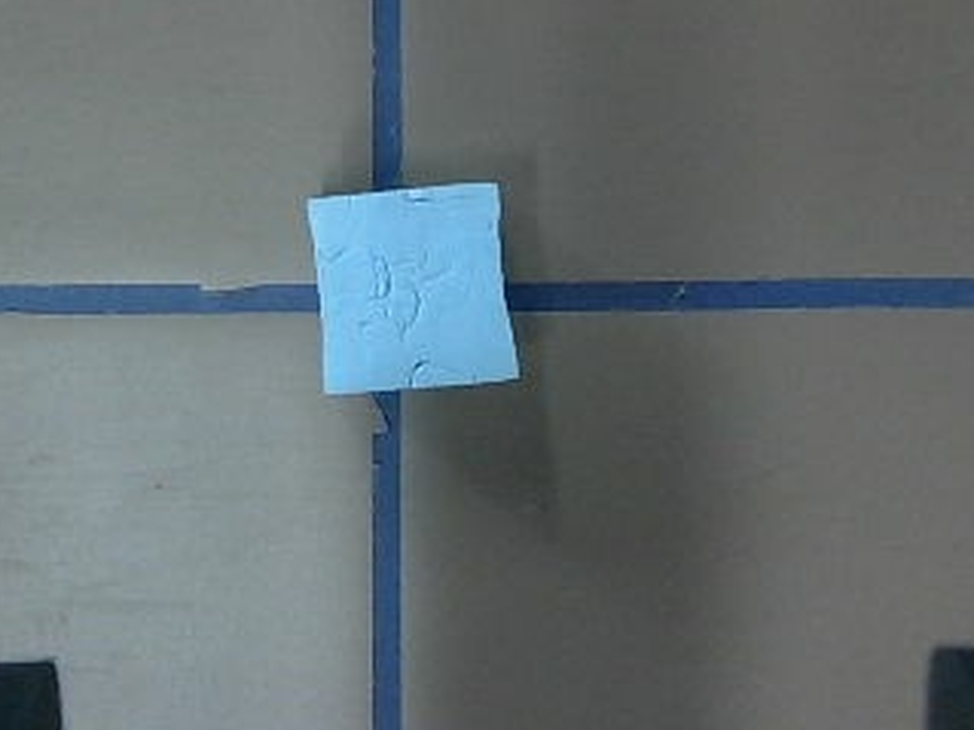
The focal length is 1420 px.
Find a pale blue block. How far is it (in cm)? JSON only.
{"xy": [410, 261], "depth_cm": 42.7}
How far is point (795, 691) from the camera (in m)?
0.49
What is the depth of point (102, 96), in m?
0.49
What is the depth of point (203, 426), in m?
0.49
